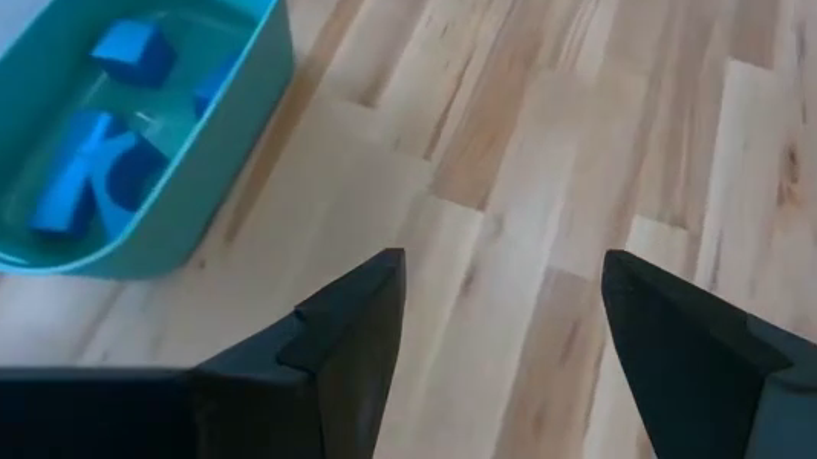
Q: is the gripper right of the teal bin at pixel (x=211, y=0)
A: yes
Q: In the image from the wrist camera, what shift lines the gripper up on the blue block at pixel (x=133, y=52)?
A: left: 21.2 cm; up: 3.1 cm
Q: Along the approach direction, how far must the gripper still advance to reach the blue block at pixel (x=133, y=52)?
A: roughly 20.8 cm
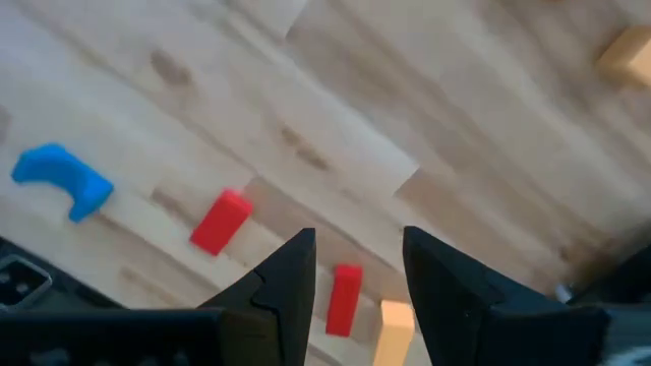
Q: is the gripper right of the small blue block at pixel (x=46, y=164)
A: yes
Q: In the image from the wrist camera, what shift lines the gripper up on the orange block at pixel (x=399, y=324)?
A: right: 5.2 cm; down: 17.1 cm
Q: Along the approach direction, how far must the gripper still advance to reach the red block at pixel (x=231, y=209)?
A: roughly 16.3 cm
